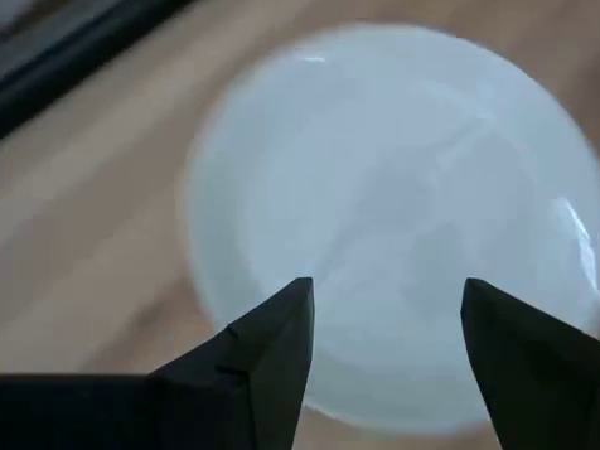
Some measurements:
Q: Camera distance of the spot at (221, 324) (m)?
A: Roughly 0.227 m
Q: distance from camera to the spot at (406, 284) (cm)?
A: Roughly 23.2 cm
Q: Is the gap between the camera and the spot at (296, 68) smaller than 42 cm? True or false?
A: True
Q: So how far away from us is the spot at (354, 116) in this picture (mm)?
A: Roughly 269 mm
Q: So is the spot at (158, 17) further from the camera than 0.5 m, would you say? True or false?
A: False
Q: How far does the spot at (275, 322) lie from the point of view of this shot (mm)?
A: Roughly 77 mm
